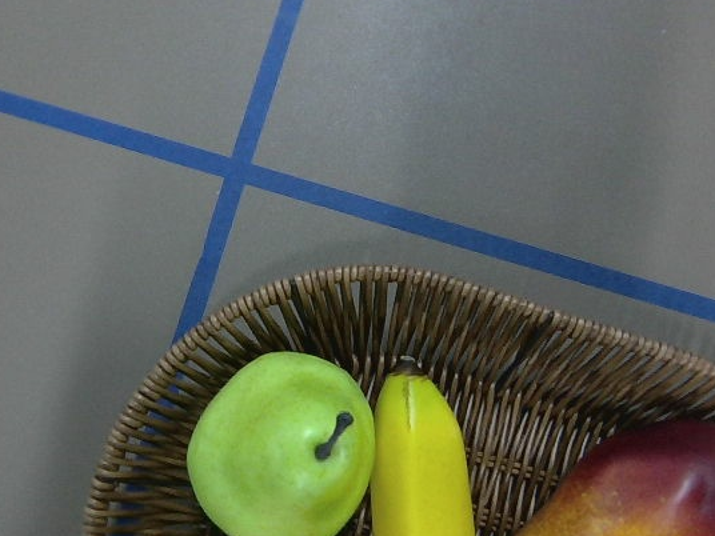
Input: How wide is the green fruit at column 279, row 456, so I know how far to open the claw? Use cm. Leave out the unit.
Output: 7.0
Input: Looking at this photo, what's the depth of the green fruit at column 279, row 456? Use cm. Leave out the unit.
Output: 20.6
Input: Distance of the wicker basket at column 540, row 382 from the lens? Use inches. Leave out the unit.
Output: 9.7
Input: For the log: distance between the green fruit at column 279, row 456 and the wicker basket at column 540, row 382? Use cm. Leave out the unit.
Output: 11.2
